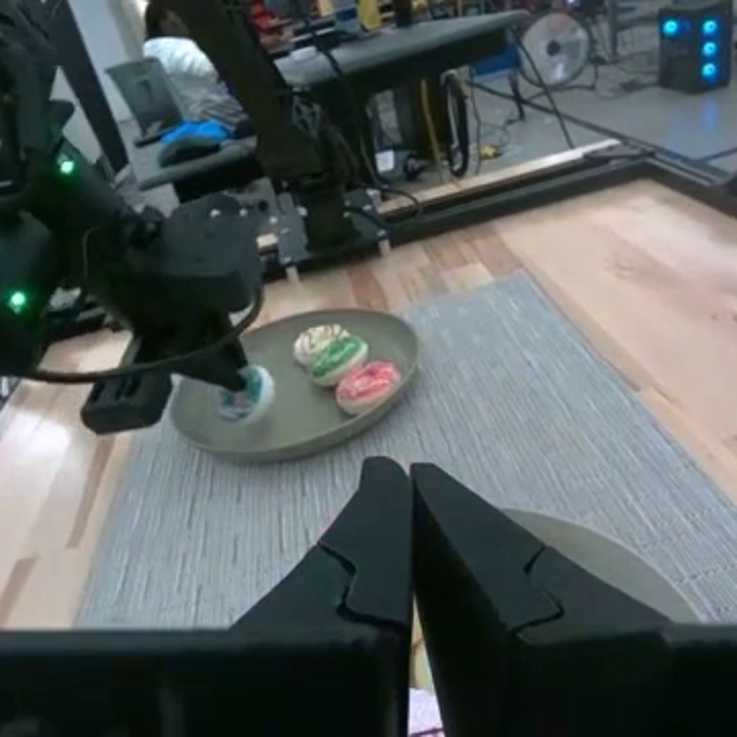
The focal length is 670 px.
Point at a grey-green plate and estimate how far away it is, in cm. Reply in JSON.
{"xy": [308, 426], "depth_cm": 47.5}
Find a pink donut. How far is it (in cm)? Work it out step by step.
Location: (371, 381)
Opposite edges: (338, 403), (397, 370)
Size in pixels = √((397 - 338)² + (403 - 370)²) = 68 px
Physical size ≈ 4.8 cm
Distance = focal length × physical size / size in pixels = 670 × 4.8 / 68 = 47.3 cm
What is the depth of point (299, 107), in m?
0.65
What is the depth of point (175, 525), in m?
0.43
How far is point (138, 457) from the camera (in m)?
0.51
